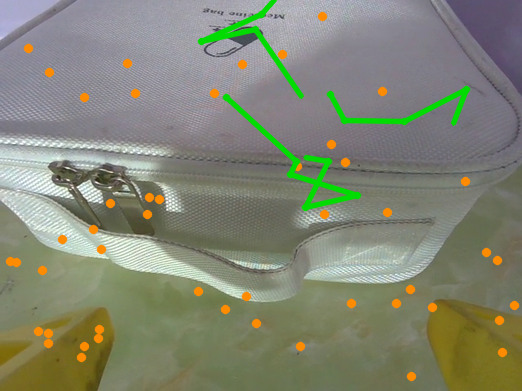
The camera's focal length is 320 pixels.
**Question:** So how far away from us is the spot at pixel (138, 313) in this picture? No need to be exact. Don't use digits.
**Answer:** Sixteen centimetres.

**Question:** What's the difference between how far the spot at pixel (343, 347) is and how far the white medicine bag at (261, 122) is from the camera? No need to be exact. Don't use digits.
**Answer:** Three centimetres.

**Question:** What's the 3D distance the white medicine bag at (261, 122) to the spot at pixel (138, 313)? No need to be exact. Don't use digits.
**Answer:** Twelve centimetres.

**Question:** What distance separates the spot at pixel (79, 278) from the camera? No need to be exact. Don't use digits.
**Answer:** Eighteen centimetres.

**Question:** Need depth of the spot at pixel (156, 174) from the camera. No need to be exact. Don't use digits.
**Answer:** Eleven centimetres.

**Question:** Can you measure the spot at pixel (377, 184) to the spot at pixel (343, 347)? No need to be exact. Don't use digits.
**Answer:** Nine centimetres.

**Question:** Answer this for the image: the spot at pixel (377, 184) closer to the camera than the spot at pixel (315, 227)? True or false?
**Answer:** True.

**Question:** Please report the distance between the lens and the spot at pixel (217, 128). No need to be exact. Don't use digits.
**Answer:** Twelve centimetres.

